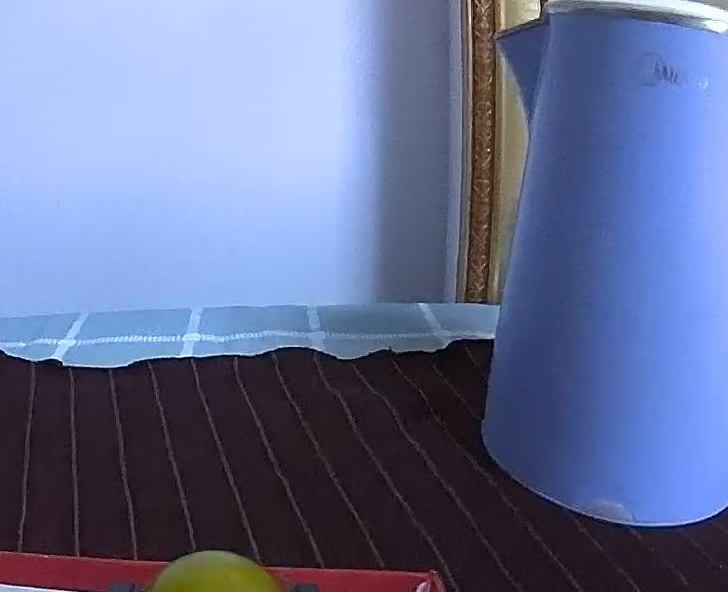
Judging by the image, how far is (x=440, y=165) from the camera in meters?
0.753

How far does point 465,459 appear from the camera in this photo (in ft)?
1.197

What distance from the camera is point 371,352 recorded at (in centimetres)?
47.2

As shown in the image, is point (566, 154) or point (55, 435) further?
point (55, 435)

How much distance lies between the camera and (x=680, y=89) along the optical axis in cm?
27.9

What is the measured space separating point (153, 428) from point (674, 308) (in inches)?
10.32

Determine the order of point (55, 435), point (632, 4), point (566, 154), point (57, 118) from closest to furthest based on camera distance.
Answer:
1. point (632, 4)
2. point (566, 154)
3. point (55, 435)
4. point (57, 118)

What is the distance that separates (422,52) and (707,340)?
0.495m

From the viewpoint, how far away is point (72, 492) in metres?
0.311

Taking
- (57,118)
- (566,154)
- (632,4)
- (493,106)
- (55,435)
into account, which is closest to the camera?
(632,4)

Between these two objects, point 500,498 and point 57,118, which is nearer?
point 500,498

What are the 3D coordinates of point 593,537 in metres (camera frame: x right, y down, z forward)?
(0.104, 0.100, 0.304)

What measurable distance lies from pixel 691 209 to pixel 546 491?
0.144 m

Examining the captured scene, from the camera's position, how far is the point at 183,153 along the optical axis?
2.433 feet

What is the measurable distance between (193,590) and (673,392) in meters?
0.252

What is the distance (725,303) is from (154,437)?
0.283 metres

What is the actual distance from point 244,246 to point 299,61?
202 millimetres

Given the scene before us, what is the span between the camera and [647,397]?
0.308 metres

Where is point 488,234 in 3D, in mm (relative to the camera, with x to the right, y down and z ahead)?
(112, -56, 659)

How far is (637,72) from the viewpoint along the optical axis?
0.929 feet

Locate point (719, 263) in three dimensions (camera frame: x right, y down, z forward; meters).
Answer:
(0.154, -0.019, 0.296)

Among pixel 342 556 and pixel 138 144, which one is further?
pixel 138 144

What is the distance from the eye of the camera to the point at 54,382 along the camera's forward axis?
0.418 m
